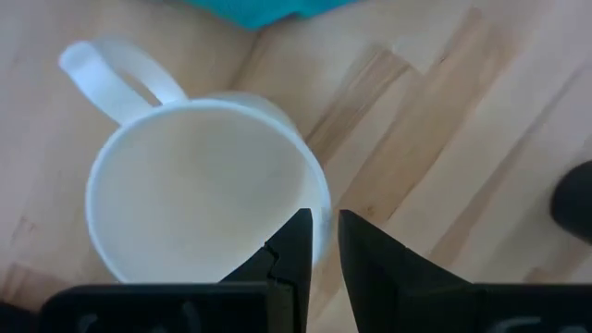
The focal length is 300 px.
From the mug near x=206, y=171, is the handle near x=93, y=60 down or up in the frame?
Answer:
up
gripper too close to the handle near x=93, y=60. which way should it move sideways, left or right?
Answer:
right
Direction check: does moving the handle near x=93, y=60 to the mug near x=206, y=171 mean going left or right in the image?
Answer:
right
